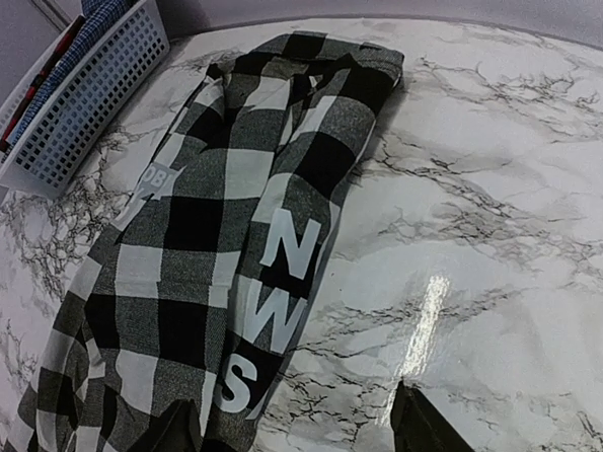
what correction lines the end effector up with the white slotted plastic basket near (45,157)? horizontal and vertical
(in centimetres) Reply in plain English.
28.4 cm left and 2.7 cm up to line up with the white slotted plastic basket near (45,157).
how far till the fingertips are even with the white slotted plastic basket near (45,157)
(in centimetres) Reply in plain English.
I'd say 29.1 cm.
